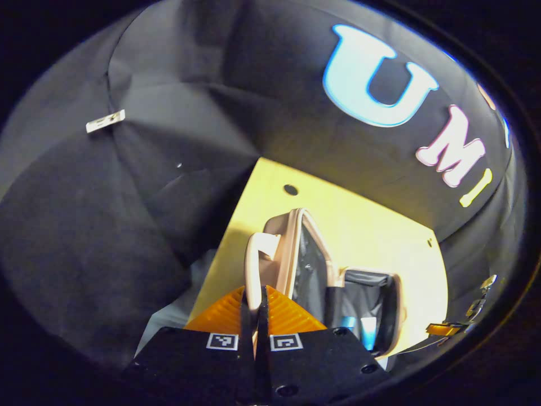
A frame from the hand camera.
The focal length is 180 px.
[request] Which lies at a shorter distance from the camera: pixel (167,120) or pixel (248,122)?
[reply] pixel (167,120)
[request] Which lies at a shorter distance from the camera: pixel (167,163) or pixel (297,149)?
[reply] pixel (167,163)
[request] Which lies at a shorter distance from the camera: pixel (351,235) or pixel (145,228)?
[reply] pixel (145,228)
[request] Say the depth of pixel (191,138). Give it in centimeters. Leave out the unit.
[reply] 47.0
